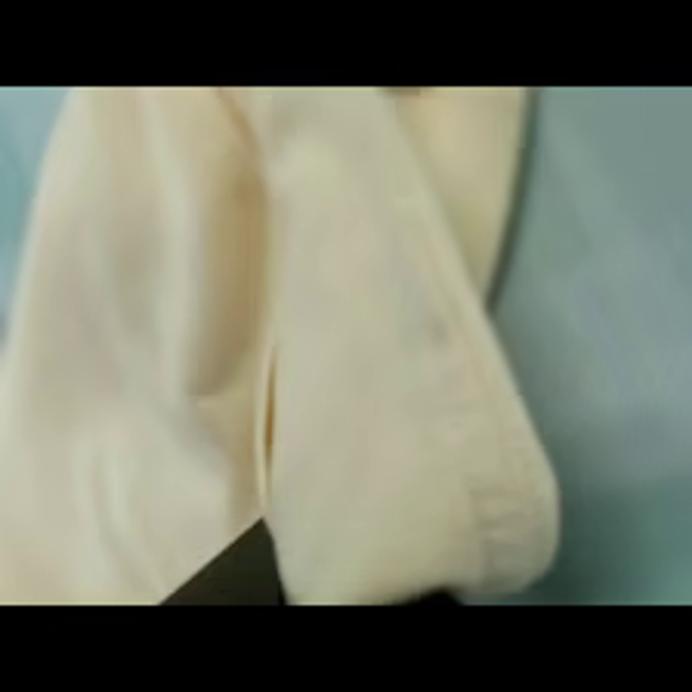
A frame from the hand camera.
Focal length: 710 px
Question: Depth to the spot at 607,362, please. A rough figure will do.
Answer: 13 cm.

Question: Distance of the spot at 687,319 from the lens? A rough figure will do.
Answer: 12 cm.

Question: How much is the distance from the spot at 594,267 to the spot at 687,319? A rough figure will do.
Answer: 2 cm.

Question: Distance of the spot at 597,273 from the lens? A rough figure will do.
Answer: 13 cm.

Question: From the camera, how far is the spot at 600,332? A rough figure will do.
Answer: 13 cm.

